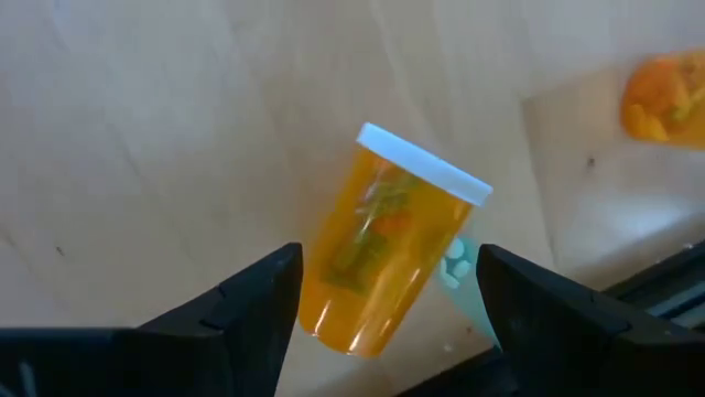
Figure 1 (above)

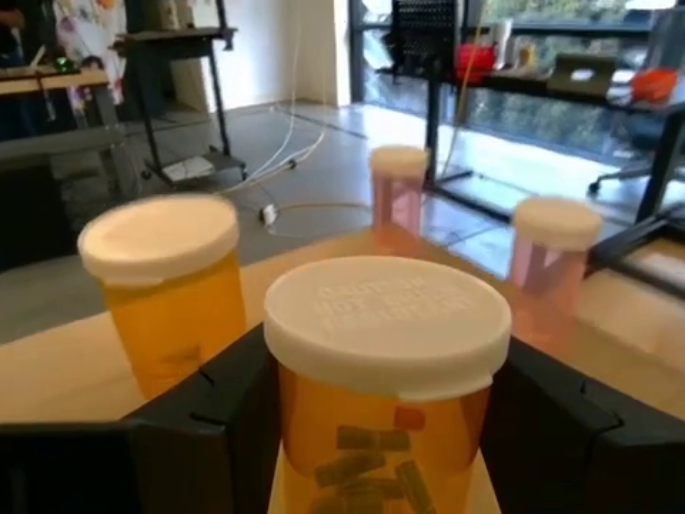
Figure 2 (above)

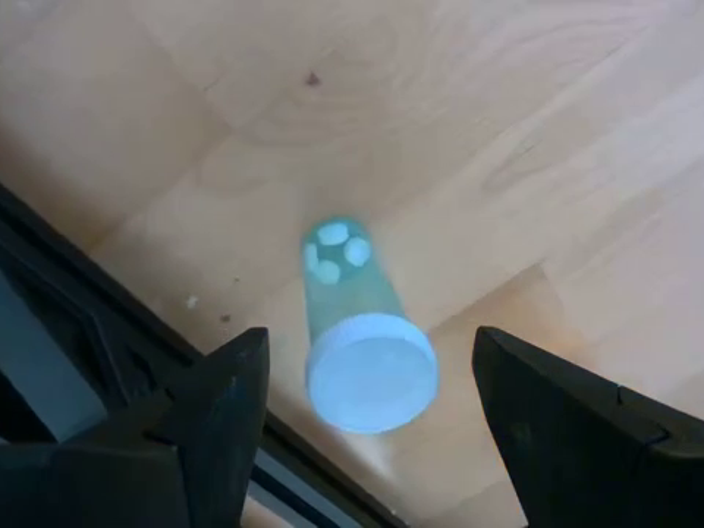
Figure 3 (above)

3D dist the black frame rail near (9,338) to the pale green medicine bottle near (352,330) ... 8.1cm
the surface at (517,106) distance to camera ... 13.2cm
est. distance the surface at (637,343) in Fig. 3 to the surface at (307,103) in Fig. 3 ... 16.4cm
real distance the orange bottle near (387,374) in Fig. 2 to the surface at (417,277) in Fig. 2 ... 3.2cm
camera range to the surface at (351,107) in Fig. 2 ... 377.3cm
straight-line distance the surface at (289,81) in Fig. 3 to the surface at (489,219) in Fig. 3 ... 7.4cm
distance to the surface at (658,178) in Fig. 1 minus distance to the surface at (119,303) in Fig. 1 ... 4.3cm
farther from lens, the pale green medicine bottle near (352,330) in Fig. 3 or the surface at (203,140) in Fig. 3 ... The surface at (203,140) in Fig. 3
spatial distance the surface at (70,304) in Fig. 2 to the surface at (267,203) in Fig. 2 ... 92.3cm
